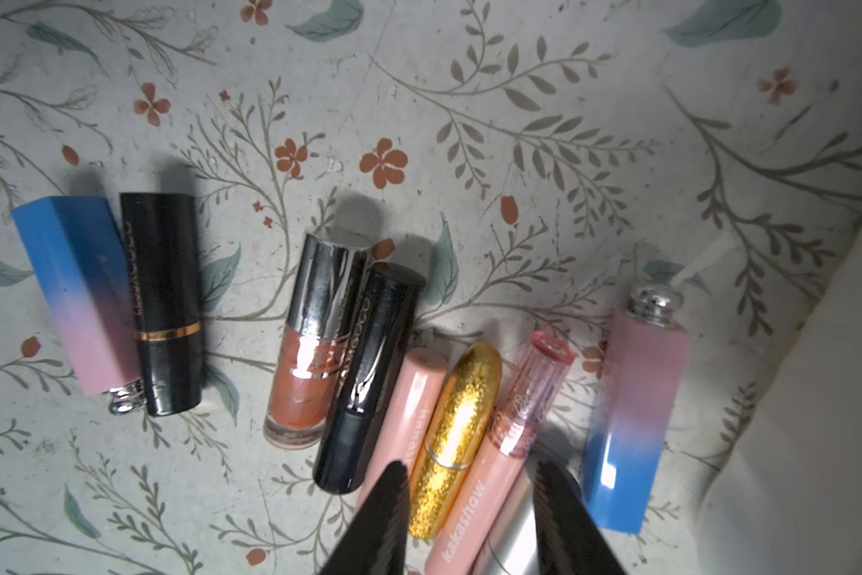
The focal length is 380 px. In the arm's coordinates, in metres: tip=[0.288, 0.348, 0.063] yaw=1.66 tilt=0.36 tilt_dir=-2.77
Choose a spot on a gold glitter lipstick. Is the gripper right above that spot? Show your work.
Gold glitter lipstick: pixel (456, 434)
Spot straight below the gripper: (491, 405)
Offset right in the image ~ -0.013 m
Offset up in the image ~ -0.011 m
Image right, in the arm's axes = (cos(yaw), sin(yaw)) = (cos(1.66), sin(1.66)) = (-0.089, 0.996)
Image up, in the arm's axes = (-sin(yaw), cos(yaw)) = (-0.996, -0.089)
Move = offset right * image right + offset up * image up = -0.013 * (-0.089, 0.996) + (-0.011) * (-0.996, -0.089) = (0.012, -0.012) m
New position = tip + move = (0.288, 0.348) + (0.012, -0.012) = (0.300, 0.336) m
Length of the move = sqrt(0.012**2 + (-0.012)**2) = 0.017 m
Lined up (within 0.02 m)? 0.017 < 0.02, so yes
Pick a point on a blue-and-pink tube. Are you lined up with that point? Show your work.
Blue-and-pink tube: pixel (79, 290)
Spot straight below the gripper: (491, 405)
Offset right in the image ~ -0.150 m
Offset up in the image ~ 0.038 m
Image right, in the arm's axes = (cos(yaw), sin(yaw)) = (cos(1.66), sin(1.66)) = (-0.089, 0.996)
Image up, in the arm's axes = (-sin(yaw), cos(yaw)) = (-0.996, -0.089)
Move = offset right * image right + offset up * image up = -0.150 * (-0.089, 0.996) + 0.038 * (-0.996, -0.089) = (-0.024, -0.153) m
New position = tip + move = (0.288, 0.348) + (-0.024, -0.153) = (0.264, 0.195) m
Length of the move = sqrt((-0.024)**2 + (-0.153)**2) = 0.155 m
Lined up (within 0.02 m)? 0.155 >= 0.02, so no
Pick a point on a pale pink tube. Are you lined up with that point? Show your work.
Pale pink tube: pixel (403, 407)
Spot straight below the gripper: (491, 405)
Offset right in the image ~ -0.033 m
Offset up in the image ~ -0.002 m
Image right, in the arm's axes = (cos(yaw), sin(yaw)) = (cos(1.66), sin(1.66)) = (-0.089, 0.996)
Image up, in the arm's axes = (-sin(yaw), cos(yaw)) = (-0.996, -0.089)
Move = offset right * image right + offset up * image up = -0.033 * (-0.089, 0.996) + (-0.002) * (-0.996, -0.089) = (0.005, -0.033) m
New position = tip + move = (0.288, 0.348) + (0.005, -0.033) = (0.293, 0.315) m
Length of the move = sqrt(0.005**2 + (-0.033)**2) = 0.033 m
Lined up (within 0.02 m)? 0.033 >= 0.02, so no
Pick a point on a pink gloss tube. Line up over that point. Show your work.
Pink gloss tube: pixel (496, 488)
Spot straight below the gripper: (491, 405)
Offset right in the image ~ 0.001 m
Offset up in the image ~ -0.031 m
Image right, in the arm's axes = (cos(yaw), sin(yaw)) = (cos(1.66), sin(1.66)) = (-0.089, 0.996)
Image up, in the arm's axes = (-sin(yaw), cos(yaw)) = (-0.996, -0.089)
Move = offset right * image right + offset up * image up = 0.001 * (-0.089, 0.996) + (-0.031) * (-0.996, -0.089) = (0.031, 0.004) m
New position = tip + move = (0.288, 0.348) + (0.031, 0.004) = (0.319, 0.352) m
Length of the move = sqrt(0.031**2 + 0.004**2) = 0.031 m
Lined up before the move (within 0.02 m)? 0.031 >= 0.02, so no
